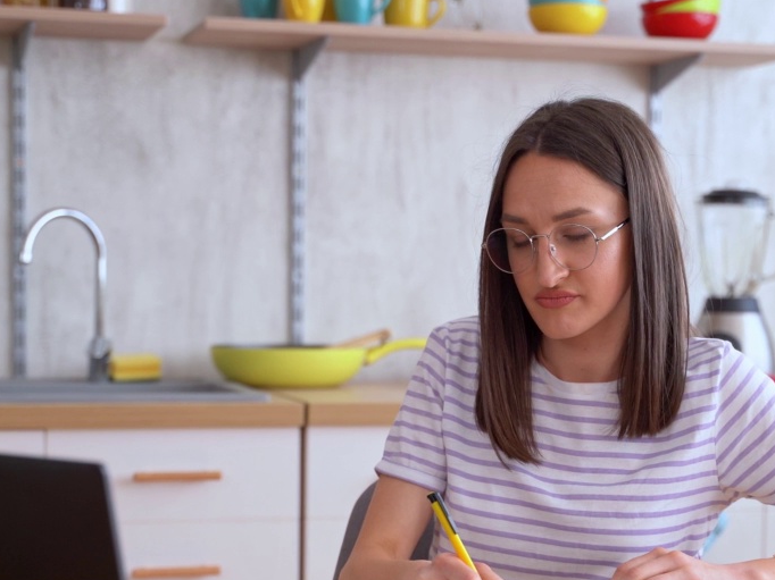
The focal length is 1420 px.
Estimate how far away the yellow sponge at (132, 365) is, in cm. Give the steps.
Edges: (109, 367), (161, 367)
True size ≈ 11.3 cm
Size in pixels = 161 − 109 = 52 px
Distance = focal length × true size ÷ size in pixels = 1420 × 11.3 ÷ 52 = 308.6 cm
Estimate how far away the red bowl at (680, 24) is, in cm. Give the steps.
Edges: (642, 23), (716, 26)
True size ≈ 16.8 cm
Size in pixels = √((716 − 642)² + (26 − 23)²) = 74 px
Distance = focal length × true size ÷ size in pixels = 1420 × 16.8 ÷ 74 = 322.4 cm
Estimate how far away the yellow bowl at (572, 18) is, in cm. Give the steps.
Edges: (527, 15), (606, 18)
True size ≈ 17.6 cm
Size in pixels = √((606 − 527)² + (18 − 15)²) = 79 px
Distance = focal length × true size ÷ size in pixels = 1420 × 17.6 ÷ 79 = 316.4 cm
